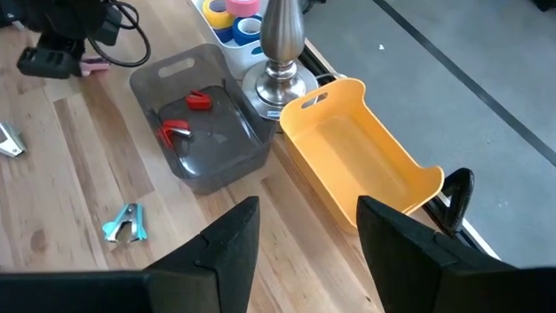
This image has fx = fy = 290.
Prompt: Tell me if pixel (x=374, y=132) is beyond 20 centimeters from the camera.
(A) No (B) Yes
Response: B

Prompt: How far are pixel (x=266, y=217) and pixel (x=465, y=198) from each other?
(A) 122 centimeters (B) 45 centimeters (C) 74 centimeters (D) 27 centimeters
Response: D

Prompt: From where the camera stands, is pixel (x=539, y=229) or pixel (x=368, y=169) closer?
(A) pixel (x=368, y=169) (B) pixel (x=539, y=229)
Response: A

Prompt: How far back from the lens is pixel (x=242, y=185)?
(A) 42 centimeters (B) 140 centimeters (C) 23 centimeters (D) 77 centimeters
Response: A

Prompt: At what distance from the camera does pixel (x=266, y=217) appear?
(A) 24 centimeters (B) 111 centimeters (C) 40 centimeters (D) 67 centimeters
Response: C

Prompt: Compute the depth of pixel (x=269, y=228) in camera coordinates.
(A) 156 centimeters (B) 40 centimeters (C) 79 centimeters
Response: B

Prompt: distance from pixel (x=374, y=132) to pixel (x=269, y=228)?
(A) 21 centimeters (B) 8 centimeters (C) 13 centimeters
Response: A

